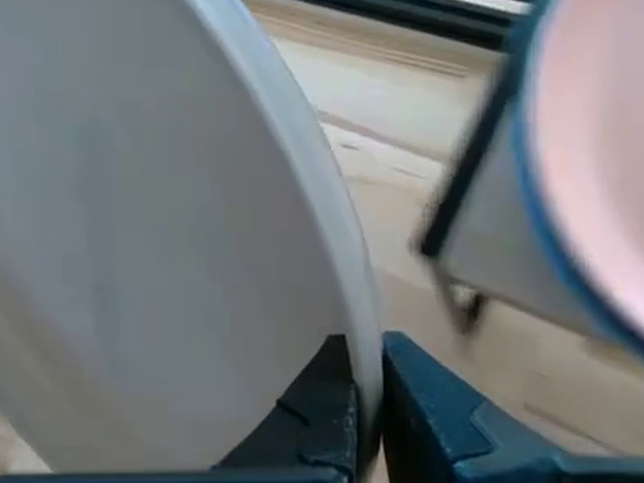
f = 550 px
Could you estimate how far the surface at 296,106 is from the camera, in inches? 3.1 inches.
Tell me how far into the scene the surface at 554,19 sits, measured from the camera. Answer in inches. 7.4 inches.
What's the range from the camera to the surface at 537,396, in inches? 13.2 inches.
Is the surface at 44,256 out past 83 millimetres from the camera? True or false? True.
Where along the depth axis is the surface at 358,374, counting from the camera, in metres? 0.085 metres.
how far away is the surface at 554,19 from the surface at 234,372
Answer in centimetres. 15.6 centimetres.
